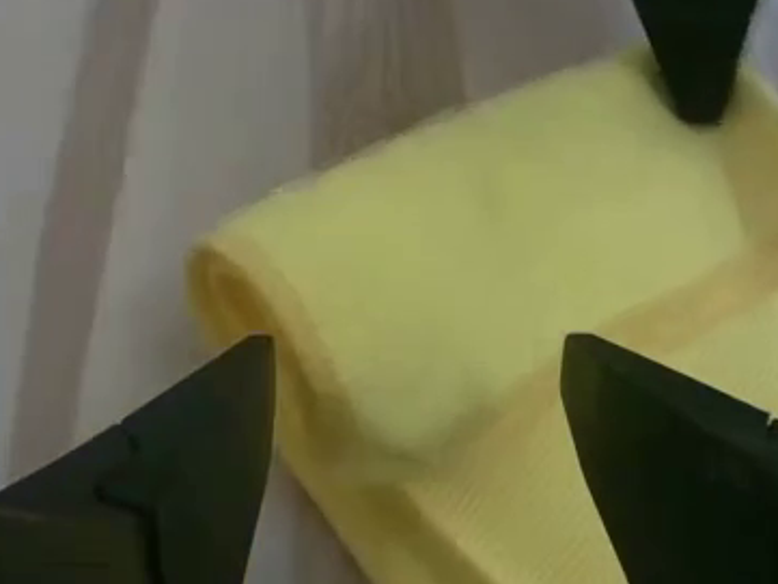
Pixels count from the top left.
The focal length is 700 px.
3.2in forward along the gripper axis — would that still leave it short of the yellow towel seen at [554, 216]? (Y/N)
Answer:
N.
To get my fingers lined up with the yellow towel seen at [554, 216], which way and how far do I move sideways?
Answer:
1.5in to the right.
